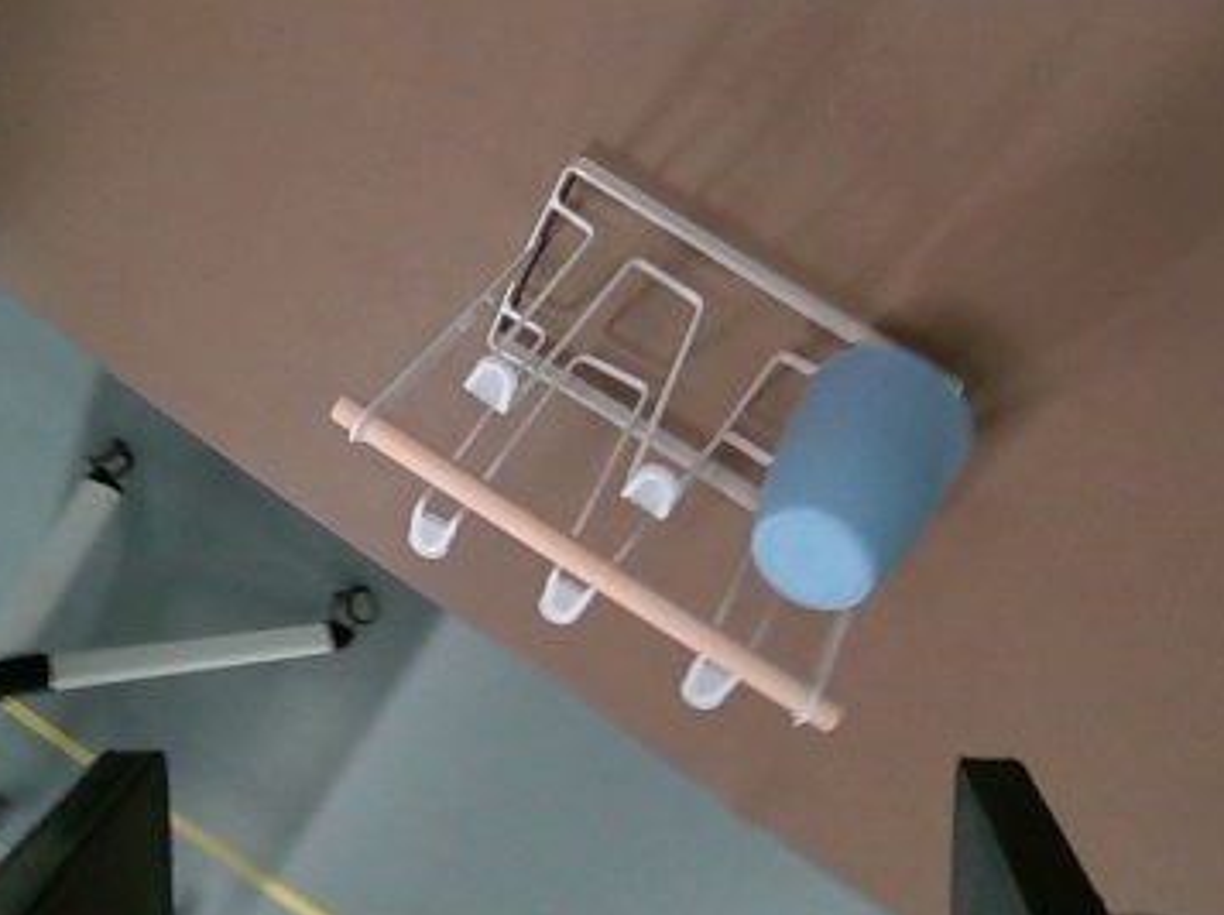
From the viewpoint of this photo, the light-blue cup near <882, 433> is 57.9 cm away.
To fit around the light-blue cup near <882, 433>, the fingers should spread 7.2 cm.
